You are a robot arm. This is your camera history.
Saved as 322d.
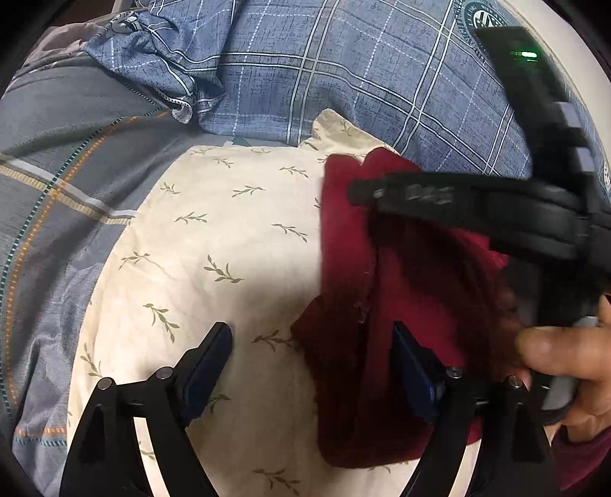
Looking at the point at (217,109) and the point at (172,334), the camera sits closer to the point at (172,334).
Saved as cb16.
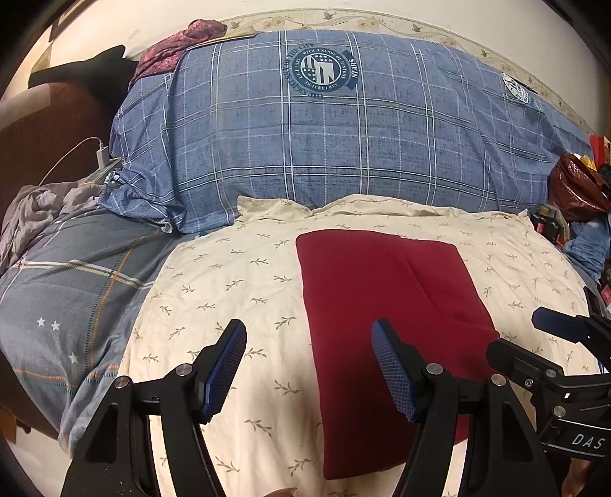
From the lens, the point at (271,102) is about 38.0 cm away.
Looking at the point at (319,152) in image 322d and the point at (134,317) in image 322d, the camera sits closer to the point at (134,317) in image 322d.
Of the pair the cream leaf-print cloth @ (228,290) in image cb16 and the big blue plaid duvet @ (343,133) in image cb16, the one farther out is the big blue plaid duvet.
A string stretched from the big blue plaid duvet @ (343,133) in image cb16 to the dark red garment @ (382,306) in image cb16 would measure 35.4 cm.
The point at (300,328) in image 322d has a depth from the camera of 10.4 cm.
